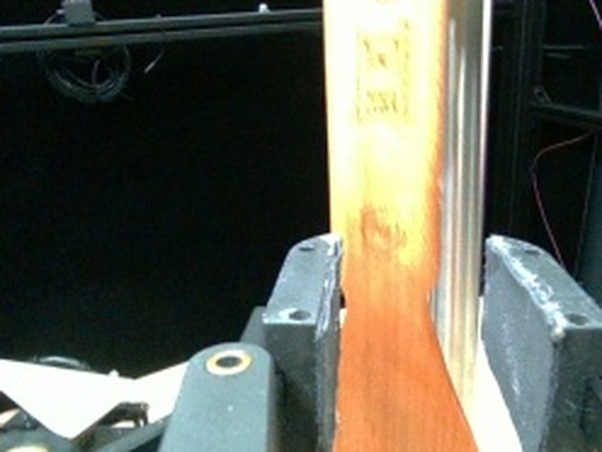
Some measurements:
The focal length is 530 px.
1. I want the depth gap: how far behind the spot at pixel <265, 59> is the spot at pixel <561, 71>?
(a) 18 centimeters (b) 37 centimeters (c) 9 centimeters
a
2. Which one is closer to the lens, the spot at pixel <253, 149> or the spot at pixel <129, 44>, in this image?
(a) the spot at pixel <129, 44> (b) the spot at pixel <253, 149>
a
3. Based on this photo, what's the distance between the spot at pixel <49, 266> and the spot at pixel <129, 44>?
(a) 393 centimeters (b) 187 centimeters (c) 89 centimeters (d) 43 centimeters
d
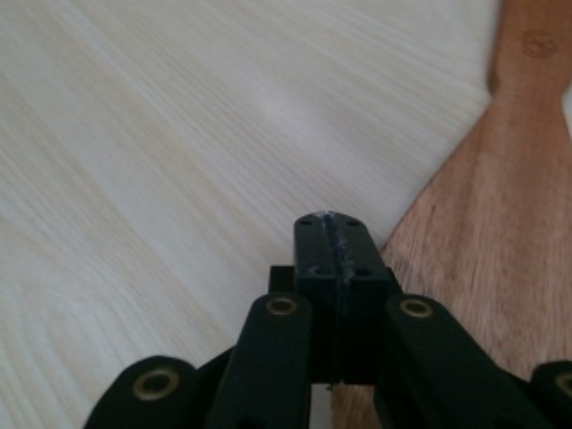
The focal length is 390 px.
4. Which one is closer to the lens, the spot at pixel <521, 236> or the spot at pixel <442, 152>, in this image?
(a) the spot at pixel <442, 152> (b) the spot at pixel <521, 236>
b
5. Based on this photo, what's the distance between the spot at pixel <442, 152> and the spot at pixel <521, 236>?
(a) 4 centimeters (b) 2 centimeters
a
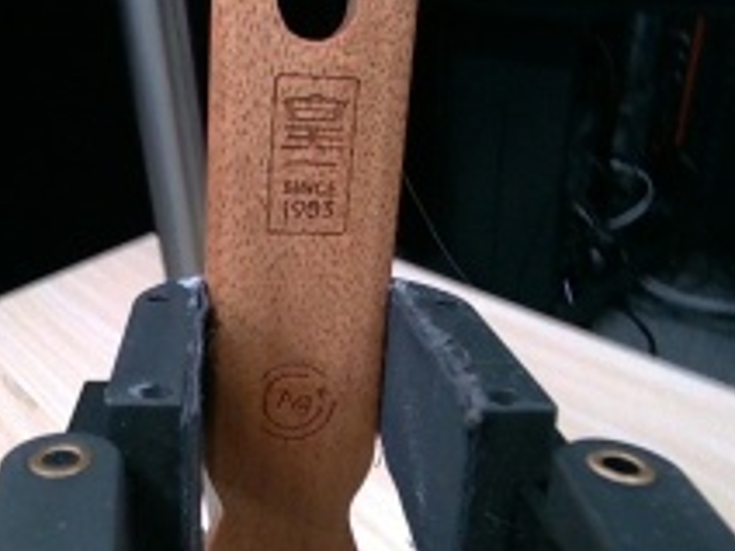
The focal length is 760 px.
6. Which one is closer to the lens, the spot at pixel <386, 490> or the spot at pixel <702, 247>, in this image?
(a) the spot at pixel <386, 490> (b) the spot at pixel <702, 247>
a
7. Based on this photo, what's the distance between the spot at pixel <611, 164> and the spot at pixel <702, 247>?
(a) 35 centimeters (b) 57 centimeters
a
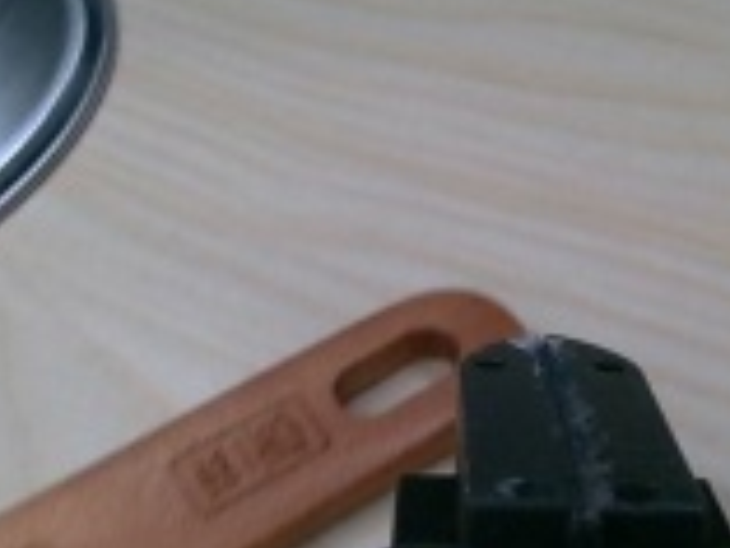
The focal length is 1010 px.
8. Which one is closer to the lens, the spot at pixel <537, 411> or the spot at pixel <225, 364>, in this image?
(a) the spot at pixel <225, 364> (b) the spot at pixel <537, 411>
b
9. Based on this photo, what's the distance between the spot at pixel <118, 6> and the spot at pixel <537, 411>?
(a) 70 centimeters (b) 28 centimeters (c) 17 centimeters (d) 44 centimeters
c
